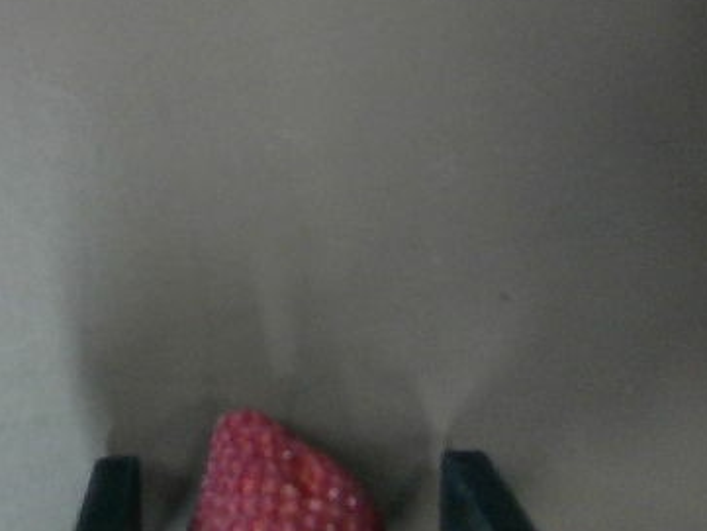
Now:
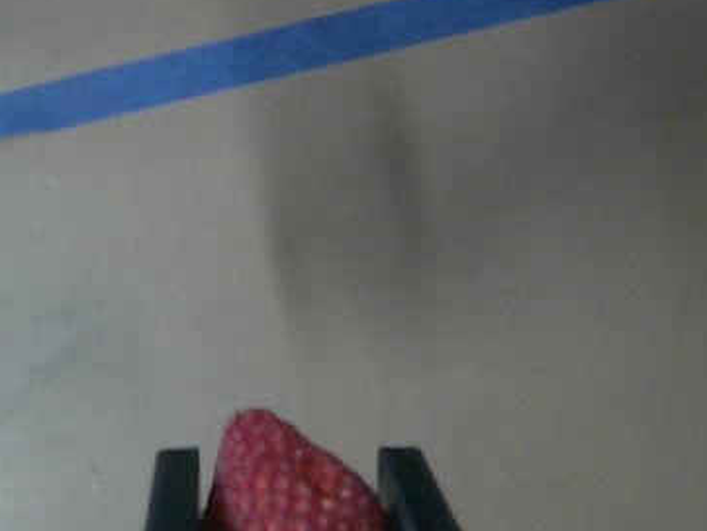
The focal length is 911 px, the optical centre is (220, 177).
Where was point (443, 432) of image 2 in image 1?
[380, 389]
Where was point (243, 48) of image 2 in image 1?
out of view
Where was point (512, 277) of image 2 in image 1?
[475, 168]
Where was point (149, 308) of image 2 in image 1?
out of view
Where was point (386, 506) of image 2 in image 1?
on the gripper
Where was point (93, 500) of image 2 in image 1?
out of view
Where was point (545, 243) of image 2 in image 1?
[521, 121]
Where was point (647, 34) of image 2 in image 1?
out of view
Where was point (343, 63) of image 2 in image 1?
out of view
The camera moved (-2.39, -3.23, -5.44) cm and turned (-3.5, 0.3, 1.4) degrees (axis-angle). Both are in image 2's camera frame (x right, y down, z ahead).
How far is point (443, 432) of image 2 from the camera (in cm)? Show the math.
Match in image 1: (380, 389)
Lens distortion: small
With the camera's turn undone = (380, 389) rotated by (3.5, -0.3, -1.4) degrees = (378, 327)
Shift in y = 327 - 432 = -105 px
Pixels from centre = 327 - 177 = 150 px
Depth = (focal length * move down - pixels from centre * move ahead) / shift = (911 * (-3.23) - 150 * (-5.44)) / (-105) = (-2942.53 - (-816)) / (-105) = -2126.53 / (-105) = 20.3 cm
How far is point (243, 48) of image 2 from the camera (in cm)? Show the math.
Match in image 1: out of view, so can't triangulate
Estimated depth ~ 18.2 cm
